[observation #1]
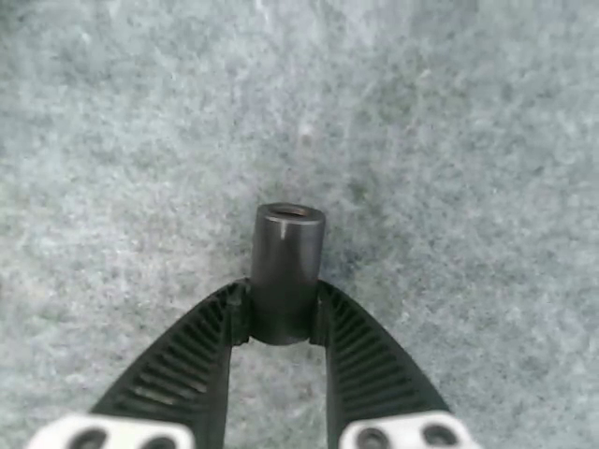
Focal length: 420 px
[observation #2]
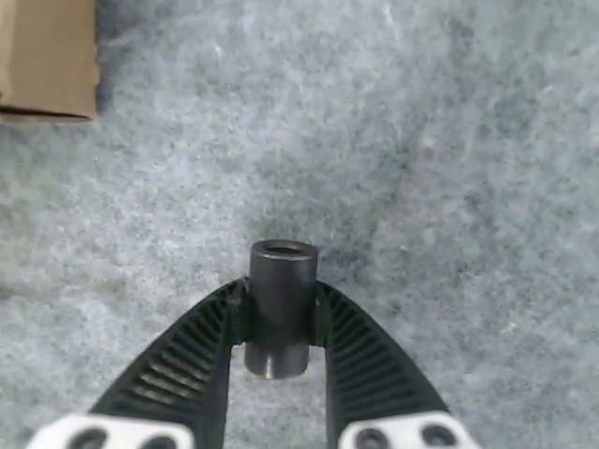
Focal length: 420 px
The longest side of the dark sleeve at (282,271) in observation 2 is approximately 4 cm.
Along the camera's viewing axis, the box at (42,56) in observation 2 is 10 cm out.
